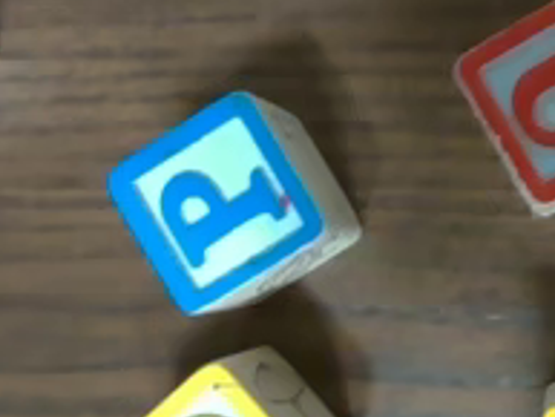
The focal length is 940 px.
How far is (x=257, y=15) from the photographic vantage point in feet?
0.663

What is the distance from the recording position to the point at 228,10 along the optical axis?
0.204 m

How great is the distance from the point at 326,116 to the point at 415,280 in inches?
1.50

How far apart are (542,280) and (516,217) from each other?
14 mm

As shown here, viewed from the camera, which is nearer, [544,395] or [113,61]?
[544,395]

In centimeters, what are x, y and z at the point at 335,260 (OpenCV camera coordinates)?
(1.2, 1.1, 19.5)

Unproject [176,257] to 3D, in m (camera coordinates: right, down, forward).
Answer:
(-0.016, 0.009, 0.173)

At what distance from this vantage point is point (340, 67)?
19.7 cm

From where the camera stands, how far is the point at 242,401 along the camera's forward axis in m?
0.168

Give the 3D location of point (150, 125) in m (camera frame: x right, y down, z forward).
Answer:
(-0.024, -0.017, 0.208)

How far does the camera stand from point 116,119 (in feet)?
0.690

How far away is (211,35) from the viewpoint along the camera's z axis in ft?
0.672

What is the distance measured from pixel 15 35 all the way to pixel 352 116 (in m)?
0.073

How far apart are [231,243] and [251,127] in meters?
0.020

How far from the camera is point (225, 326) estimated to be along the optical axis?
20.1cm

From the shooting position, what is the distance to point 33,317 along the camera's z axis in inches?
8.41

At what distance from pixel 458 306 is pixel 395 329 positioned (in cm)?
1.4

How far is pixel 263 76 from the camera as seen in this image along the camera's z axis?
0.201 m
